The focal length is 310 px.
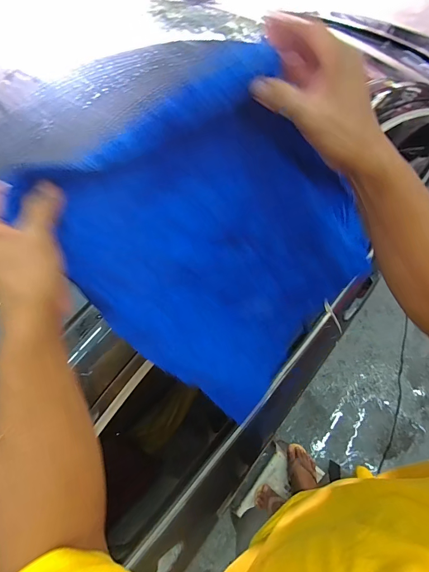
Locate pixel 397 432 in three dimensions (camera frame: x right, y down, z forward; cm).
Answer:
(101.2, 80.3, 168.4)

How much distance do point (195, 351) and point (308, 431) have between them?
5.170 ft

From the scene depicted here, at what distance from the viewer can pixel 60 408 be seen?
281 millimetres

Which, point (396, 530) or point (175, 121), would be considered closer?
point (396, 530)

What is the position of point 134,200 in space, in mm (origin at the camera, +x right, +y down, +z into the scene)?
(-80, -87, 322)

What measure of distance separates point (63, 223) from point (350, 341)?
2005mm

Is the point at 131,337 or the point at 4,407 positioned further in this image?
the point at 131,337

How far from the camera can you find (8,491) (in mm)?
254

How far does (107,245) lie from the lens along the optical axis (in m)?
0.323

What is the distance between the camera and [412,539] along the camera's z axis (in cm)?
20.9

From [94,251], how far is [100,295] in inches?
1.84

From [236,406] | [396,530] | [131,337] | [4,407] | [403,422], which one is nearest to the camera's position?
[396,530]

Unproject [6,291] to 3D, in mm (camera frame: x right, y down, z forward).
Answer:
(-163, 4, 257)

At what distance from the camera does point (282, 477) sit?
1.248m

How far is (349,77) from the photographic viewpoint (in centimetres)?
27.0

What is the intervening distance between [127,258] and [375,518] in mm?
325

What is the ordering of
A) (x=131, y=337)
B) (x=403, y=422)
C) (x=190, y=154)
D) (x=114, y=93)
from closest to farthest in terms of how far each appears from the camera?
(x=190, y=154)
(x=131, y=337)
(x=114, y=93)
(x=403, y=422)

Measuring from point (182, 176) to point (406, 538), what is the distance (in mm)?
354

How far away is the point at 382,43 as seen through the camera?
5.427ft

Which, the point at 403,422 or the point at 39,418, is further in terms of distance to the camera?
the point at 403,422

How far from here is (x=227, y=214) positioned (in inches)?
14.42

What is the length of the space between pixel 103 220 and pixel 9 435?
198mm

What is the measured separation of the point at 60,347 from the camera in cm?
29.6
